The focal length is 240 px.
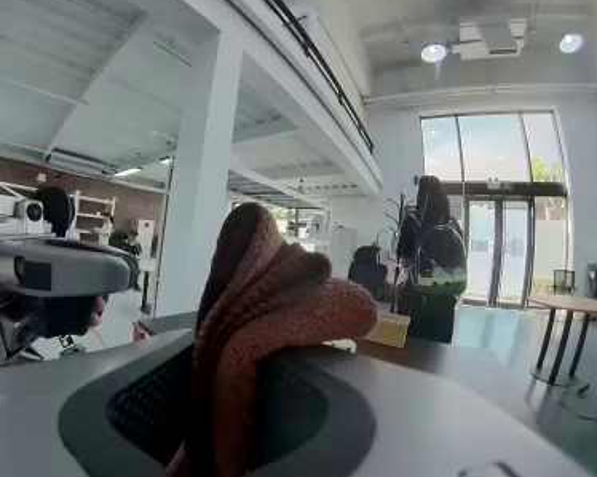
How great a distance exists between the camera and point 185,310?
3.759 feet

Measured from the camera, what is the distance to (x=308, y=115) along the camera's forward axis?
88.99 inches

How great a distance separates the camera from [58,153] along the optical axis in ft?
9.946

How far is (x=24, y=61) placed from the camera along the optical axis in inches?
37.77

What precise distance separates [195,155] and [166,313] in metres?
0.886

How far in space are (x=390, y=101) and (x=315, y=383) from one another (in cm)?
658.6

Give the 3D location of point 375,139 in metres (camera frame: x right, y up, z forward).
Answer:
(1.975, 2.348, 5.730)

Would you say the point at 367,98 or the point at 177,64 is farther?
the point at 367,98

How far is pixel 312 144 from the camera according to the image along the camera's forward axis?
361.8 centimetres

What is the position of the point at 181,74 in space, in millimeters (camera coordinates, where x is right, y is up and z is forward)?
(-1033, 1570, 1770)

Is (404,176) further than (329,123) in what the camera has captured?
Yes

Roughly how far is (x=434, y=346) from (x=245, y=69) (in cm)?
204.0

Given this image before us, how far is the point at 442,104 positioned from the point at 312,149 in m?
3.879

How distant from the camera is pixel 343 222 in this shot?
236.11 inches

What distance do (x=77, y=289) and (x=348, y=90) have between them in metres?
5.570

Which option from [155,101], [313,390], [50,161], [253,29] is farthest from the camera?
[50,161]

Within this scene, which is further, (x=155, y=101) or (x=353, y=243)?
(x=353, y=243)

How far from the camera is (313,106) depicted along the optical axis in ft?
7.599

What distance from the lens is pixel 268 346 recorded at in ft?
0.283

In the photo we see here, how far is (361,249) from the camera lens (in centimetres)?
235.8

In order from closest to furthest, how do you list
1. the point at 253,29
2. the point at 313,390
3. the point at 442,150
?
the point at 313,390, the point at 253,29, the point at 442,150

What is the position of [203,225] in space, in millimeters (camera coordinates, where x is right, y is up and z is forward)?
(-488, 62, 1177)

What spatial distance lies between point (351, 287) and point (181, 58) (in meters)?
2.363
